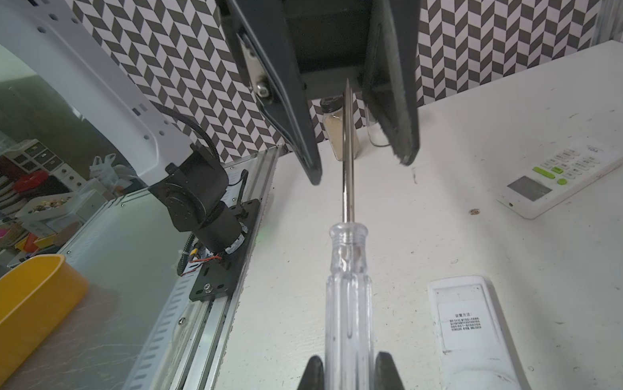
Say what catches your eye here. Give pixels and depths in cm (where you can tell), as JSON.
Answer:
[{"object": "screwdriver", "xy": [347, 301]}, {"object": "remote", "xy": [470, 343], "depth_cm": 20.1}, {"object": "metal shaft", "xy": [347, 177], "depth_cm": 10.3}]

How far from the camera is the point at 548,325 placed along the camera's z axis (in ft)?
0.631

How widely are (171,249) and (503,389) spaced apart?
1.753 feet

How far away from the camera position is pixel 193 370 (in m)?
0.306

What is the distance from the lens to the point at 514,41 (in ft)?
1.764

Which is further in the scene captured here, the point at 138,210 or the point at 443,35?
the point at 138,210

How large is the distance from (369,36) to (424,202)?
26.9 centimetres

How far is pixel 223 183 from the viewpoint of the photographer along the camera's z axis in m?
0.403

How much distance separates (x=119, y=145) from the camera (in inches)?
13.14

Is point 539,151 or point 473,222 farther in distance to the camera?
point 539,151

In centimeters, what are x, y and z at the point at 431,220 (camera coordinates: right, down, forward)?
(15.8, 3.1, 32.9)

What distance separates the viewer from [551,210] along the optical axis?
0.268 m

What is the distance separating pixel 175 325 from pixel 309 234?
0.217m

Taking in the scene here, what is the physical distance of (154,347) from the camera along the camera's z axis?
35.5 centimetres

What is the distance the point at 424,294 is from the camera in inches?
10.15

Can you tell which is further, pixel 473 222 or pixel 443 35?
pixel 443 35

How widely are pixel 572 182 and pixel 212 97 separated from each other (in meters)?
0.662

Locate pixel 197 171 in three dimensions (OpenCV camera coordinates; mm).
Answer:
(-147, -25, 372)
